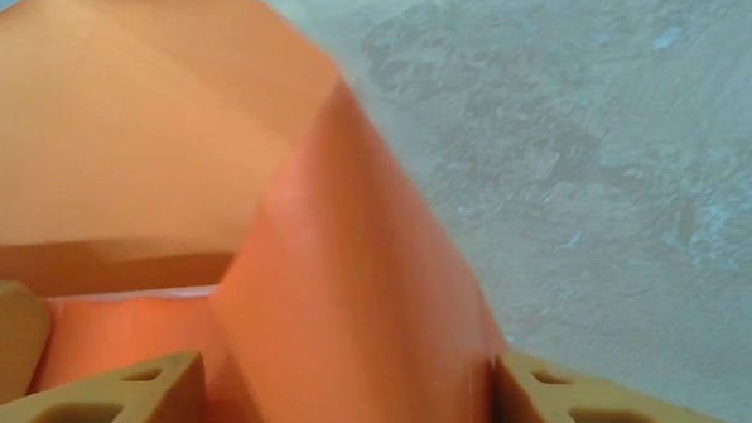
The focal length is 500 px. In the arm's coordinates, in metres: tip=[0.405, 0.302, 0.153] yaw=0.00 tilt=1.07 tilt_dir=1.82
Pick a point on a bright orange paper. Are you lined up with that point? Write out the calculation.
Bright orange paper: pixel (346, 335)
Where the gripper would land, going straight down: (349, 375)
Error right in the picture ~ 0.008 m
Error up in the picture ~ 0.001 m
Picture right, in the arm's axes = (cos(yaw), sin(yaw)) = (cos(0.00), sin(0.00)) = (1.000, 0.000)
Picture up, in the arm's axes = (-sin(yaw), cos(yaw)) = (0.000, 1.000)
Move = error right * picture right + error up * picture up = 0.008 * (1.000, 0.000) + 0.001 * (0.000, 1.000) = (0.008, 0.001) m
Goal = tip + move = (0.405, 0.302) + (0.008, 0.001) = (0.413, 0.303) m
Length of the move = sqrt(0.008**2 + 0.001**2) = 0.008 m
Lined up (within 0.02 m)? 0.008 < 0.02, so yes
